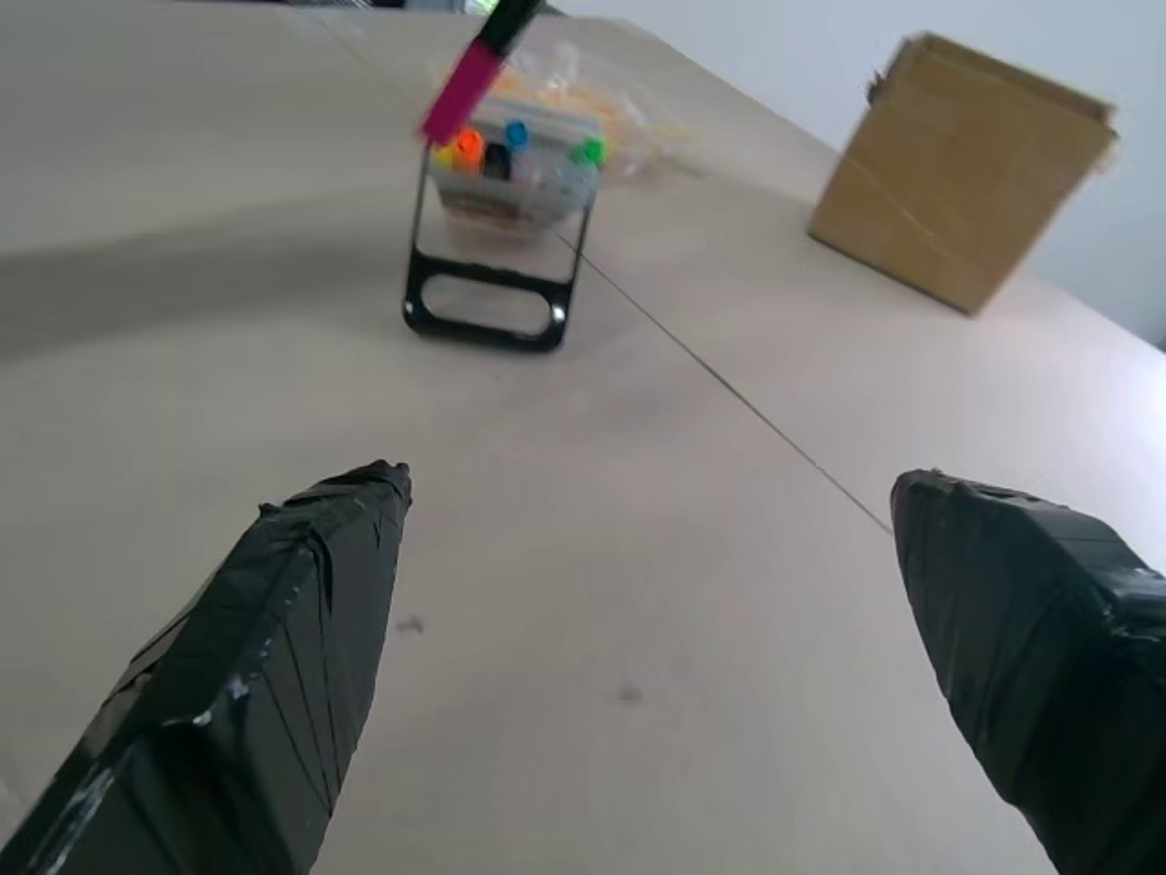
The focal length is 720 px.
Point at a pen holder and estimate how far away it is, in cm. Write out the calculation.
Location: (516, 174)
Opposite edges: (480, 342), (521, 105)
Apparent size = sqrt((521 - 480)^2 + (342 - 105)^2) = 241 px
True size: about 10.4 cm
Depth = focal length * true size / apparent size = 720 * 10.4 / 241 = 31.1 cm
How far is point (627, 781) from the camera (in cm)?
21.3
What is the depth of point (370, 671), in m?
0.087
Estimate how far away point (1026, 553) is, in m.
0.072
